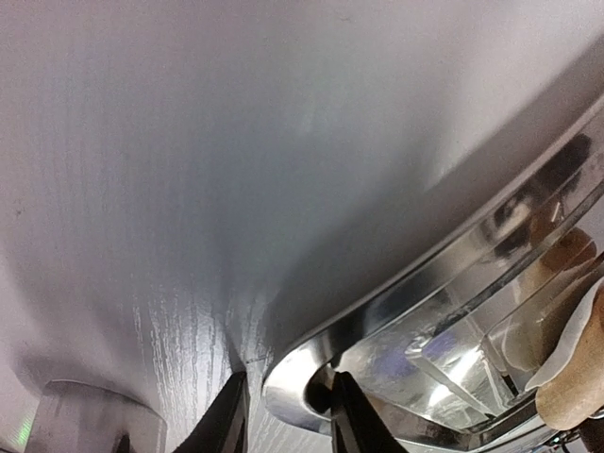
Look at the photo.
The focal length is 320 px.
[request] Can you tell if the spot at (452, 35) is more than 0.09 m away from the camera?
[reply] Nope
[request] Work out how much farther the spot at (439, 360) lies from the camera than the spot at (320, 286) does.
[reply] 0.025 m more distance.
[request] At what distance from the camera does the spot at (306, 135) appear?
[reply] I'd say 0.058 m.
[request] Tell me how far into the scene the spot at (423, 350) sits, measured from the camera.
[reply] Depth: 0.096 m.
